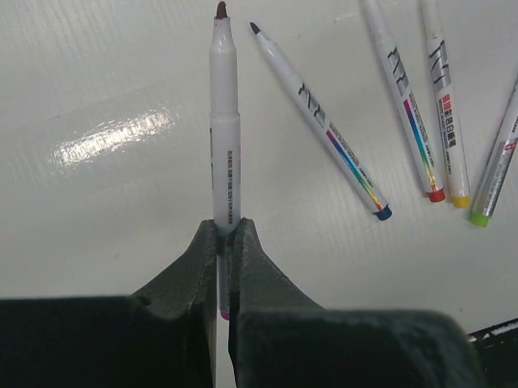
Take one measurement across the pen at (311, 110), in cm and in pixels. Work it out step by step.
Real size ≈ 13.4 cm
Edge pixels: (252, 23), (386, 219)
Size in the image = √((386 − 252)² + (219 − 23)²) = 237 px
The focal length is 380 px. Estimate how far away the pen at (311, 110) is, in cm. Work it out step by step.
Distance from the camera = focal length × real size ÷ size in the image = 380 × 13.4 ÷ 237 = 21.5 cm
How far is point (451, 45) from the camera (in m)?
0.210
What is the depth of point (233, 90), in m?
0.112
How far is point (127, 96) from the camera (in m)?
0.207
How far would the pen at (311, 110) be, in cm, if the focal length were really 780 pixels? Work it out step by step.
Distance from the camera = focal length × real size ÷ size in the image = 780 × 13.4 ÷ 237 = 44.1 cm
